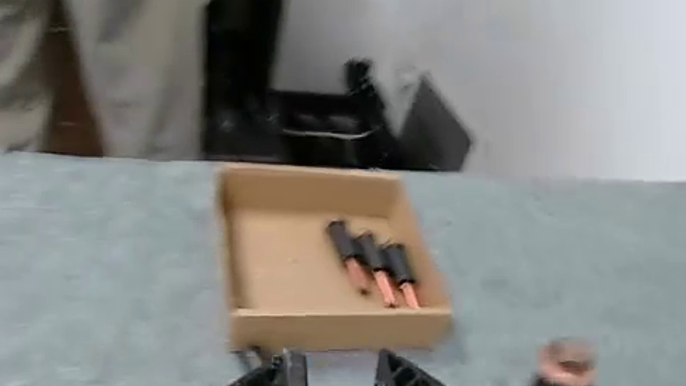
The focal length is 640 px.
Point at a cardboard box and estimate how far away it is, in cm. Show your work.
Pixel: (292, 297)
Edges: (224, 257), (430, 257)
Span in pixels = 430 - 224 = 206 px
True span ~ 15.8 cm
Depth = focal length * true span / span in pixels = 640 * 15.8 / 206 = 49.1 cm
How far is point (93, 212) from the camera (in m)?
0.513
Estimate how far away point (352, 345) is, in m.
0.439
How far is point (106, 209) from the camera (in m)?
0.518
